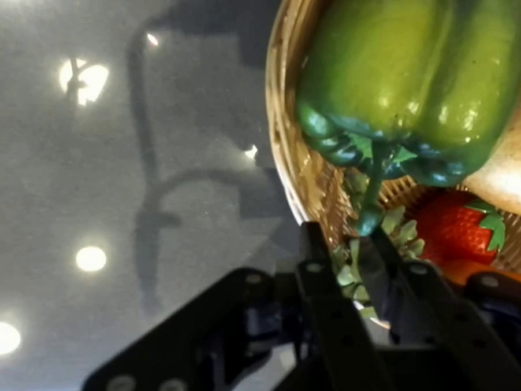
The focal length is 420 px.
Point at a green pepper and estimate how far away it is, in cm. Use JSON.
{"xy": [412, 87], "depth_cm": 14.0}
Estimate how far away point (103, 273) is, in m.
0.245
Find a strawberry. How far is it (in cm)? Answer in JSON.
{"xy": [453, 228], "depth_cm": 22.5}
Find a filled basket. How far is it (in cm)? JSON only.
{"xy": [276, 116], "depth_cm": 16.2}
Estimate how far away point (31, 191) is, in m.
0.215
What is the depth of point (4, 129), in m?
0.200
